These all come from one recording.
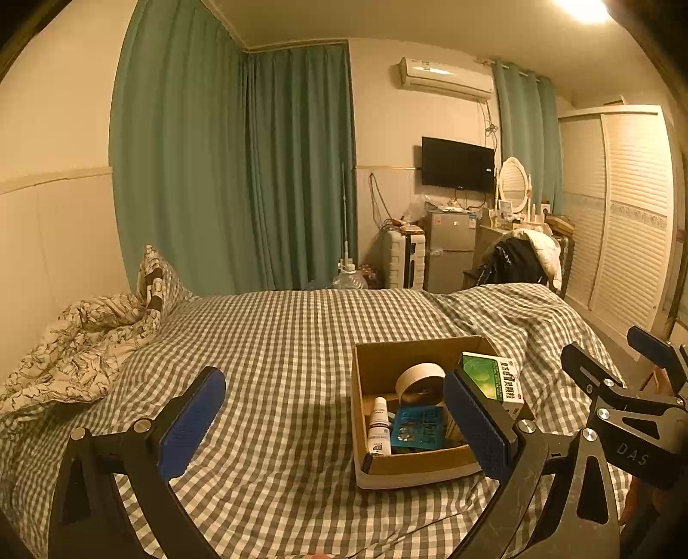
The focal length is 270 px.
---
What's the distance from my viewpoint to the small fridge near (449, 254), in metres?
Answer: 1.911
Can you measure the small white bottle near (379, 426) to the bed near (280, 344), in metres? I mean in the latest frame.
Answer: 0.317
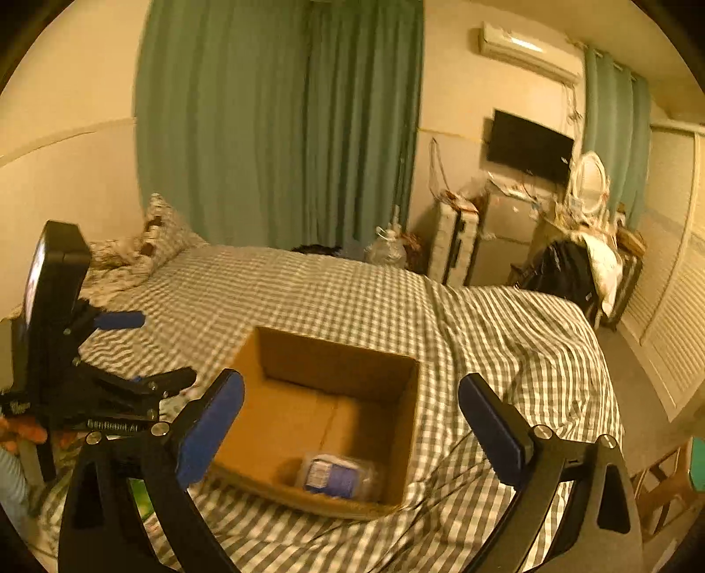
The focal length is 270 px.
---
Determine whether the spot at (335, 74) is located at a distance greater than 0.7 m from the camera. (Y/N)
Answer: Y
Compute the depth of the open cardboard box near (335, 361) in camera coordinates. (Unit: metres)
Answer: 0.346
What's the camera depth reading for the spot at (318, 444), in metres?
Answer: 0.320
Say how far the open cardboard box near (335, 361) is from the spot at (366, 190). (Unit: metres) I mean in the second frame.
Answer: 2.046
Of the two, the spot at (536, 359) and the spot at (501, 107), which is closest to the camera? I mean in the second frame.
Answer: spot at (536, 359)
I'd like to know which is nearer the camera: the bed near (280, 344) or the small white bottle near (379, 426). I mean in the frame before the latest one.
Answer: small white bottle
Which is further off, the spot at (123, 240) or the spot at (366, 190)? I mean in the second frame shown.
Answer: spot at (366, 190)
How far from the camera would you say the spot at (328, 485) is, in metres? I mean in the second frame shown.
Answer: 0.227
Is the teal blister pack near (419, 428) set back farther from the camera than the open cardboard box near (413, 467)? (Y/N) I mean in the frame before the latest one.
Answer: Y
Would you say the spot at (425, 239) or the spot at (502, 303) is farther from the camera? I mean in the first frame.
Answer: spot at (425, 239)
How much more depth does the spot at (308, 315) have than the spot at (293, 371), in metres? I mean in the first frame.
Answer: 0.179
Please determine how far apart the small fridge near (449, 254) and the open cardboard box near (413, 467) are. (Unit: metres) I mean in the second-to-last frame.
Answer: 1.941
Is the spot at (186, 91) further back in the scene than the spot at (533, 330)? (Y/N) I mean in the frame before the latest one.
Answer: Y
